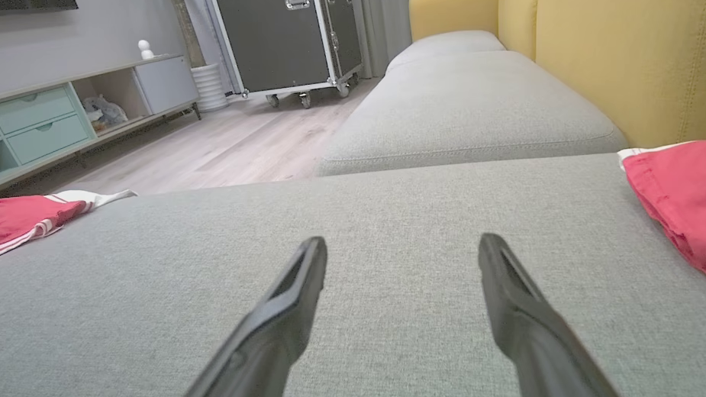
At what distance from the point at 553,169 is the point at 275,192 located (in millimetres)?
327

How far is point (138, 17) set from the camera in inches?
122.95

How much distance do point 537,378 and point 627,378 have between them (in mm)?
156

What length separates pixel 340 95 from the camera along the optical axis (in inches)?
121.57

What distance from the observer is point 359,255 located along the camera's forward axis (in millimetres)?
300

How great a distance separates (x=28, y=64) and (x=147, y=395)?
9.409 feet

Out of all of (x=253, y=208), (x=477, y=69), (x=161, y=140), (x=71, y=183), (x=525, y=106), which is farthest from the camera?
(x=161, y=140)

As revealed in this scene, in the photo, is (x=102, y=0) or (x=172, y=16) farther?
(x=172, y=16)

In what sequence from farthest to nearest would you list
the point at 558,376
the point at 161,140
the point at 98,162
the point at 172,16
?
the point at 172,16, the point at 161,140, the point at 98,162, the point at 558,376

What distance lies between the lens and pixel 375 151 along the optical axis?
0.675 meters

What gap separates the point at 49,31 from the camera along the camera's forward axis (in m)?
2.461

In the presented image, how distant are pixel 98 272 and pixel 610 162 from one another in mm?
532

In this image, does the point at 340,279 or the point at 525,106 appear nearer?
the point at 340,279

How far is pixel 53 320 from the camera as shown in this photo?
314mm

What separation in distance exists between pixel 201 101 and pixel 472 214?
346.1cm

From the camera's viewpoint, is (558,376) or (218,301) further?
(218,301)

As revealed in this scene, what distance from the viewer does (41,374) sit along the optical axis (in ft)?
0.864

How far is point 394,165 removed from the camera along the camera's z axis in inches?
25.92

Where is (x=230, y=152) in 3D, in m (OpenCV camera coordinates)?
(-0.661, -0.249, 2.149)

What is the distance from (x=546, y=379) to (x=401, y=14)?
3841mm

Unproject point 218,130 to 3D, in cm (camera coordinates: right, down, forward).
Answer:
(-90.5, -45.7, 270.5)

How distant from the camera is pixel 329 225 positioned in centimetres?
35.2

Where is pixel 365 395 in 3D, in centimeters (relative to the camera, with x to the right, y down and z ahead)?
(0.7, 10.4, 19.5)
